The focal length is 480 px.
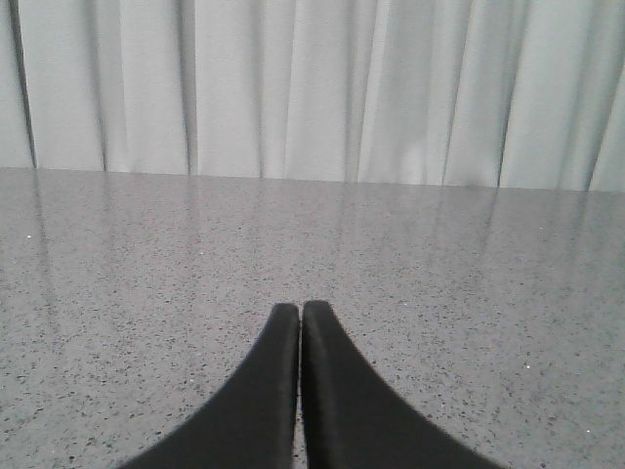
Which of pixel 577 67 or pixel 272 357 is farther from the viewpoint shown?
pixel 577 67

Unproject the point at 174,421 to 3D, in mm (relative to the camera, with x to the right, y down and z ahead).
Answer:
(-70, 117, 269)

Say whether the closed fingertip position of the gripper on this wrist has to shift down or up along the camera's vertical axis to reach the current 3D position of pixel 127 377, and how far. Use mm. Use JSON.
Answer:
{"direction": "down", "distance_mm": 74}

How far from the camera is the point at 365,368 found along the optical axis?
8.5 cm

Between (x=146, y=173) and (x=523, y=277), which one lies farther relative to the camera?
(x=146, y=173)

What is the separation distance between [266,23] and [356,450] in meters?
0.723

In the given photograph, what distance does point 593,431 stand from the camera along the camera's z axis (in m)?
0.277

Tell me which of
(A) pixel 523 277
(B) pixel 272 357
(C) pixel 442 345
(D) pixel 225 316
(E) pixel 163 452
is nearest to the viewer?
(E) pixel 163 452

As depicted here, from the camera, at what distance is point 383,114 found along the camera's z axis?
750mm

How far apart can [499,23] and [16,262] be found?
697 mm

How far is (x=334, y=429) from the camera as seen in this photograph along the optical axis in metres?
0.066

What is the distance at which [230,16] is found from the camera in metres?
0.699

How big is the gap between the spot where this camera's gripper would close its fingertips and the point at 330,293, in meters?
0.304

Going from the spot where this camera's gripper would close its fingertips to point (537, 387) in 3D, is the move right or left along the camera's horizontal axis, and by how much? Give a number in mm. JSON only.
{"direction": "right", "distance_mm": 153}

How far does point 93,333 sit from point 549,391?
12.22 inches

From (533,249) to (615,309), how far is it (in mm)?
131

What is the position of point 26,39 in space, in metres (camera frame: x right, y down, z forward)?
(-0.395, -0.248, 0.701)

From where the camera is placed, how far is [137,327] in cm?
35.5

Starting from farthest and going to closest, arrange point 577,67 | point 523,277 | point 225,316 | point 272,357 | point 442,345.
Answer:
point 577,67, point 523,277, point 225,316, point 442,345, point 272,357

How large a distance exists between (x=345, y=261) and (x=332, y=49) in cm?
37.6

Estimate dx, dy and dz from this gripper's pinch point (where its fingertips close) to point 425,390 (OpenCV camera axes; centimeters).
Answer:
(7.9, 8.3, 18.4)

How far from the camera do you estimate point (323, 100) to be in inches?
29.30

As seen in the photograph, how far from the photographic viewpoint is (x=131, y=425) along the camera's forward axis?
26.5 centimetres

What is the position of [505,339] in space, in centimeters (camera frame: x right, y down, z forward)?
(15.4, 9.7, 36.4)

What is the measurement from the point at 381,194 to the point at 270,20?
0.305m

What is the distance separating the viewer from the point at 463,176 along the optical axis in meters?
0.789

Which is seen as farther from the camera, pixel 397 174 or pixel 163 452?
pixel 397 174
